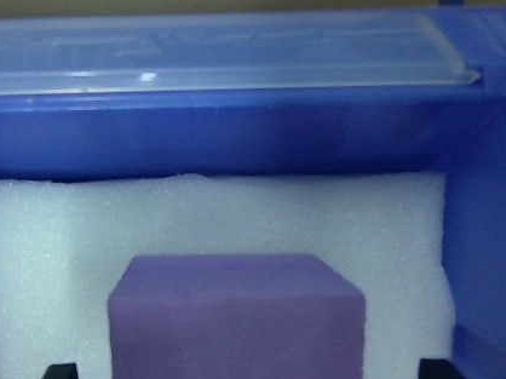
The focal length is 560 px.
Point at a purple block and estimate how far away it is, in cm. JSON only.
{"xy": [239, 349], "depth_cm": 12.6}
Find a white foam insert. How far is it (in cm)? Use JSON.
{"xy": [36, 254], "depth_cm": 18.7}
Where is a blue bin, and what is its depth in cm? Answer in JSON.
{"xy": [454, 91], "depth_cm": 15.1}
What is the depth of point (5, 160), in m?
0.182
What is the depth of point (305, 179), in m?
0.189
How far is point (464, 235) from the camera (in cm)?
17.8
